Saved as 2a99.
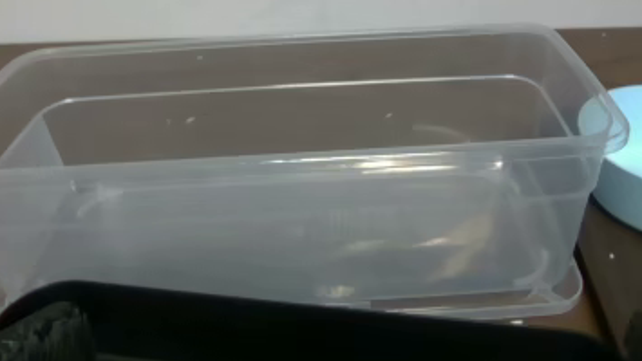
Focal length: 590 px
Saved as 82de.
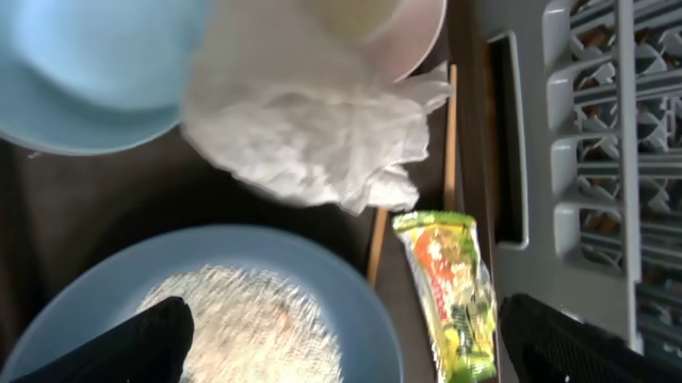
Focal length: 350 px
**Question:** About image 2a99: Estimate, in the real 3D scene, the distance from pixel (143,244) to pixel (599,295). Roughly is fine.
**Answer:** Approximately 231 mm

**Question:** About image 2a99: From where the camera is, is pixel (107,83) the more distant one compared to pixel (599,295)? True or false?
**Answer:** True

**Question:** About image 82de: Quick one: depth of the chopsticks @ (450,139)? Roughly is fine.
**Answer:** Approximately 251 mm

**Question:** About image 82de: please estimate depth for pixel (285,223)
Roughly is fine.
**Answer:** Approximately 230 mm

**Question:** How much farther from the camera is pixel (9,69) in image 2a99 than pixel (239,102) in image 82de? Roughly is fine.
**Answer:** 188 mm

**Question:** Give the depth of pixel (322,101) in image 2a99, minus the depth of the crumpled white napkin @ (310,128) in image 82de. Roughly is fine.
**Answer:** 202 mm

